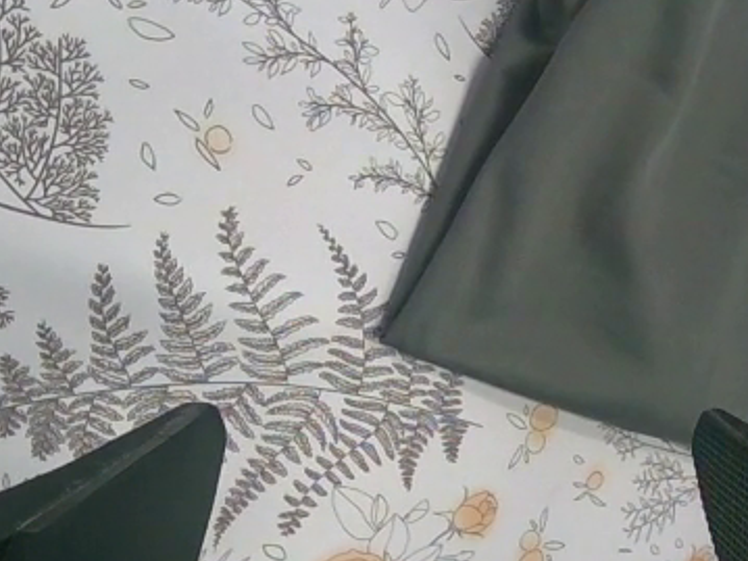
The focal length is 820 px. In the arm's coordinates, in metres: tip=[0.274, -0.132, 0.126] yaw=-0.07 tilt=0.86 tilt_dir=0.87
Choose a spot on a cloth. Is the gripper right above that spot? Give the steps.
Cloth: pixel (705, 144)
Going straight down, the gripper lands at: (242, 320)
Error right in the image ≈ 0.171 m
Error up in the image ≈ 0.051 m
Image right, in the arm's axes = (cos(yaw), sin(yaw)) = (cos(-0.07), sin(-0.07)) = (0.998, -0.070)
Image up, in the arm's axes = (-sin(yaw), cos(yaw)) = (0.070, 0.998)
Move = error right · image right + error up · image up = 0.171 · (0.998, -0.070) + 0.051 · (0.070, 0.998) = (0.174, 0.039) m
New position = tip + move = (0.274, -0.132) + (0.174, 0.039) = (0.448, -0.093) m
Length of the move = √(0.174² + 0.039²) = 0.178 m
Lined up (within 0.02 m)? 0.178 ≥ 0.02, so no
